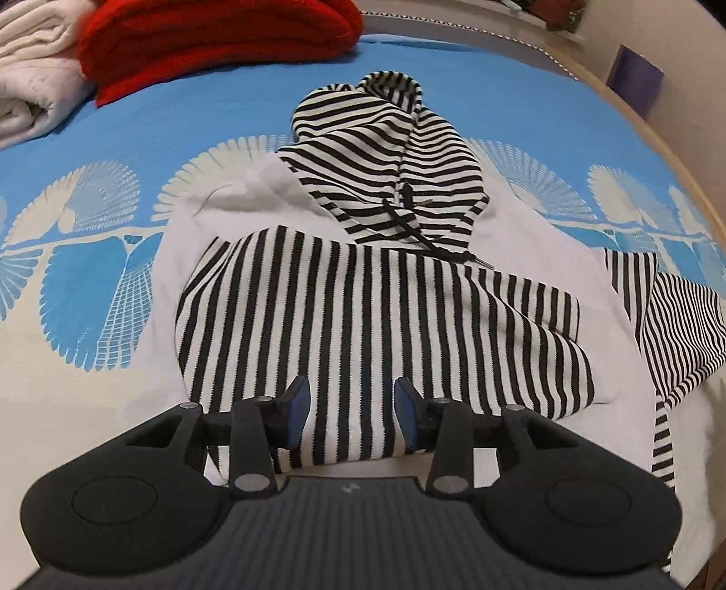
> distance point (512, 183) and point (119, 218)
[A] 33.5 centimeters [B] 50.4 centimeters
[B]
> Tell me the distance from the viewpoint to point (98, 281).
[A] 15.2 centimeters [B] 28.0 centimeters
[B]
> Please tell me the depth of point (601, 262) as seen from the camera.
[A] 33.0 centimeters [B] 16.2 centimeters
[A]
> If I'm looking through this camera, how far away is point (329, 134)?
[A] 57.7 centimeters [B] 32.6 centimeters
[B]
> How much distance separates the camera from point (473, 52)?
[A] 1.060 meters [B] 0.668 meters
[B]
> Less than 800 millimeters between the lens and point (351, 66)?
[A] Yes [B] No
[A]
